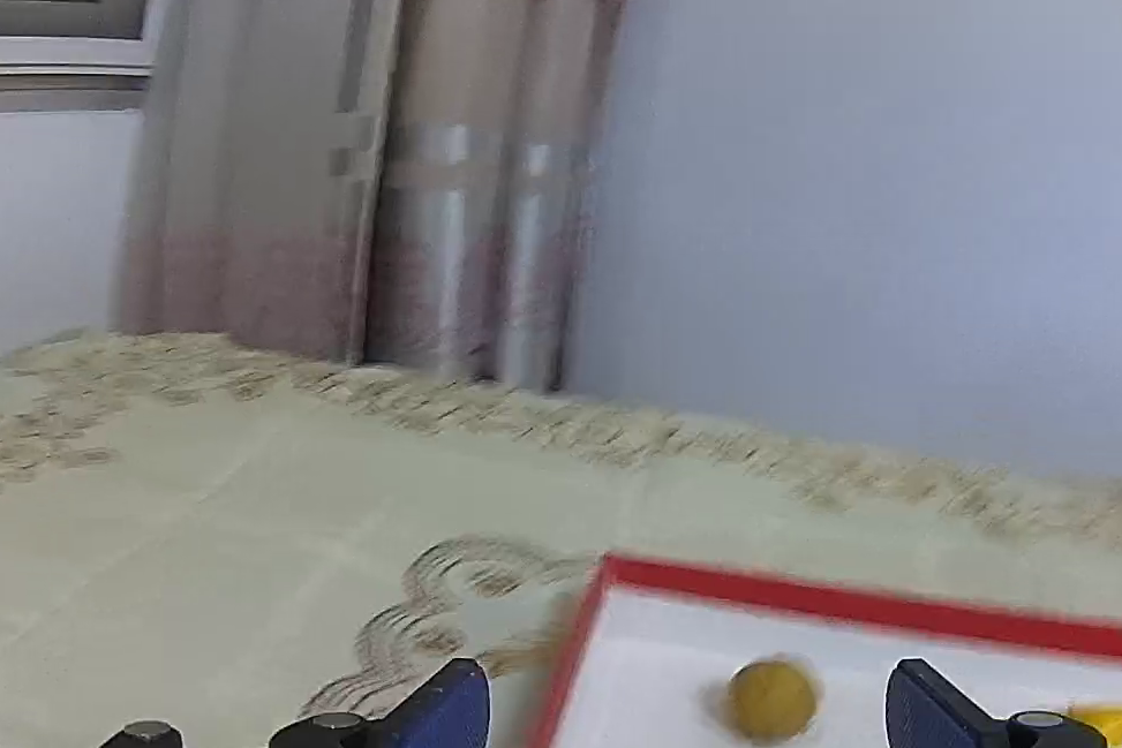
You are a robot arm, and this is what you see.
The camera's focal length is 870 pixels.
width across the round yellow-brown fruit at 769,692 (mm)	29
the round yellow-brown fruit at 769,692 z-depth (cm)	27.0
